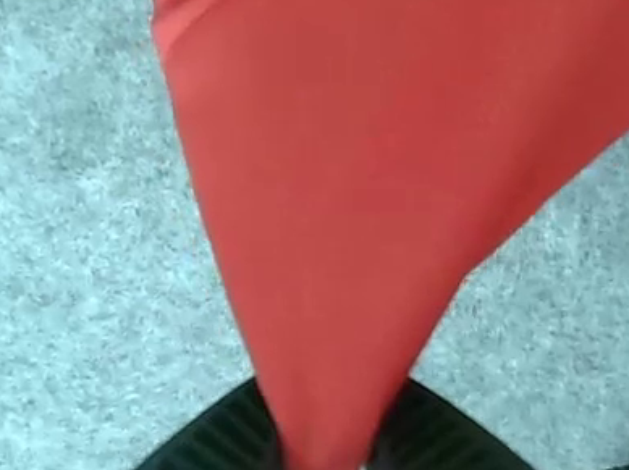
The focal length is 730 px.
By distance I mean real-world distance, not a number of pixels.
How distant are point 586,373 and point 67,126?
145 mm

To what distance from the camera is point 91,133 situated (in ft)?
0.551

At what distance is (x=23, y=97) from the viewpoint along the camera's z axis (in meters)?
0.165

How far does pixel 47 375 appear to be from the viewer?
0.645ft

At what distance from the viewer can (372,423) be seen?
0.122 metres

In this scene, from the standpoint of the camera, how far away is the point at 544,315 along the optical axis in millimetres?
186

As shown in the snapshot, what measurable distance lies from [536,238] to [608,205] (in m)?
0.019

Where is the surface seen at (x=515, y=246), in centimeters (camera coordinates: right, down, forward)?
(5.0, 0.3, 17.9)

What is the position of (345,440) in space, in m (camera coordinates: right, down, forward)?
(0.005, 0.034, 0.121)

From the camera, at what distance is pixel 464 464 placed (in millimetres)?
100

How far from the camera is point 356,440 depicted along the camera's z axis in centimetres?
12.1

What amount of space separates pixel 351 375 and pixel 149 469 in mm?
37

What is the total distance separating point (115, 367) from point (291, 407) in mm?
88

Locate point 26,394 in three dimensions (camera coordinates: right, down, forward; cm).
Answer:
(-7.5, 4.2, 19.9)

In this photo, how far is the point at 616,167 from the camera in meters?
0.170

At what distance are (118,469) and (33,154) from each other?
0.307ft

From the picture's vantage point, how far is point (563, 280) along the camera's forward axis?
0.182 m
